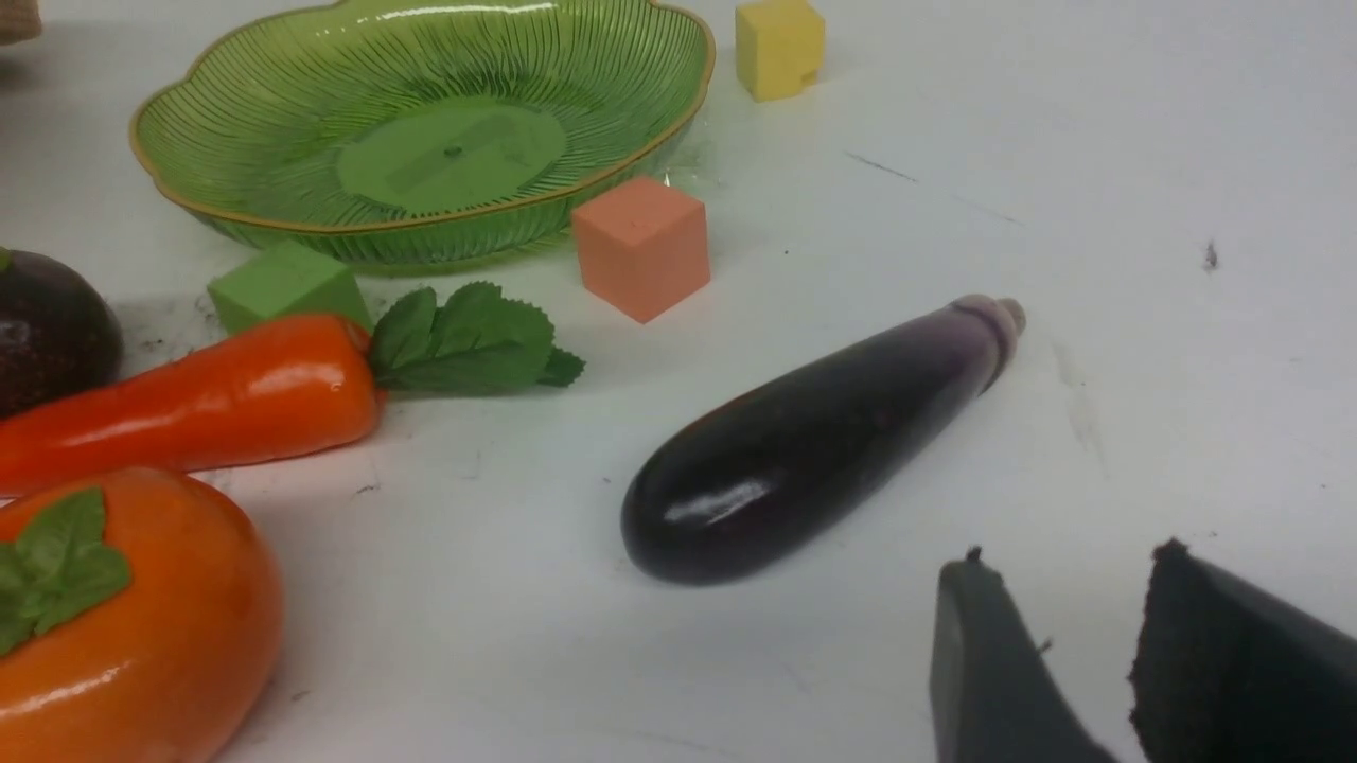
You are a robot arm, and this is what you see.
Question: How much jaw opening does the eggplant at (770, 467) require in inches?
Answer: 1.7 in

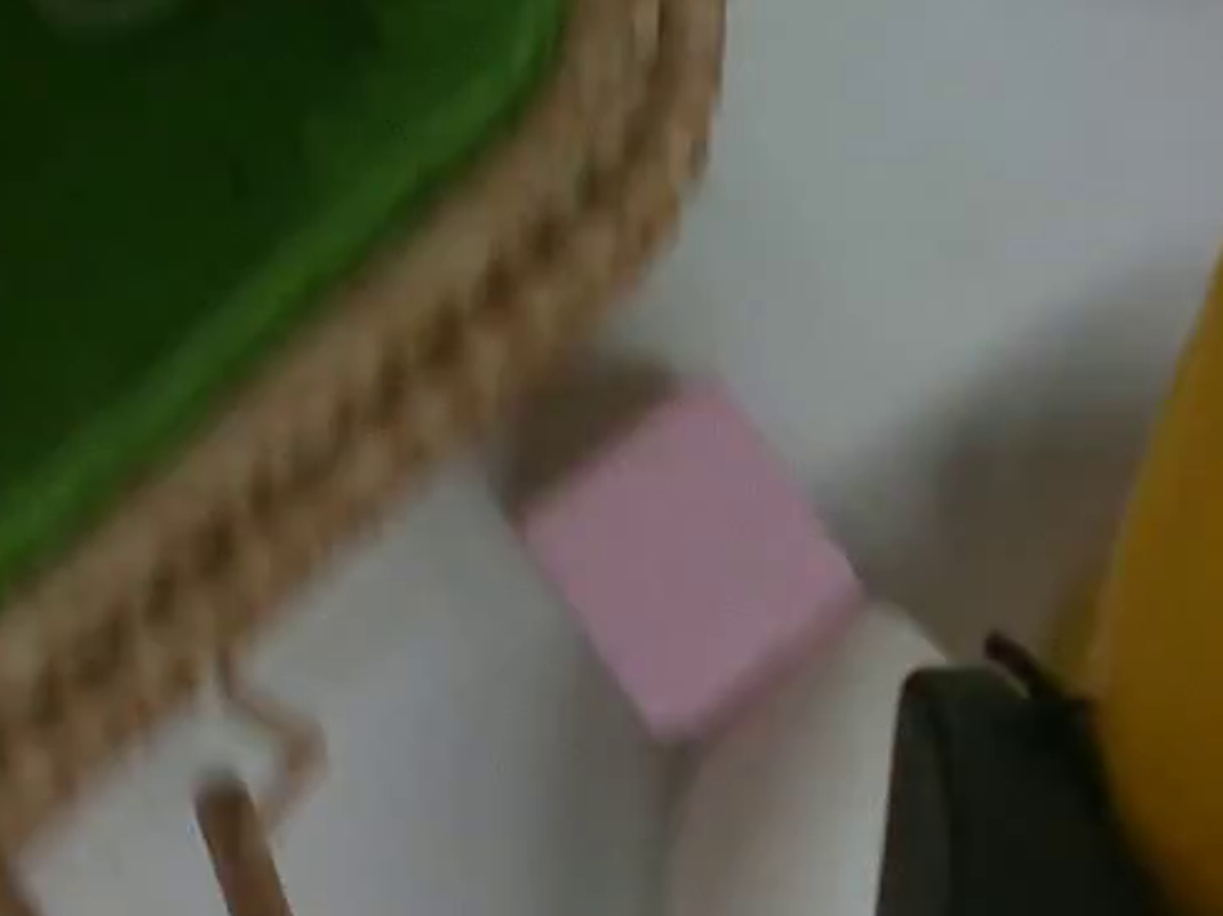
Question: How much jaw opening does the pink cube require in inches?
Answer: 1.4 in

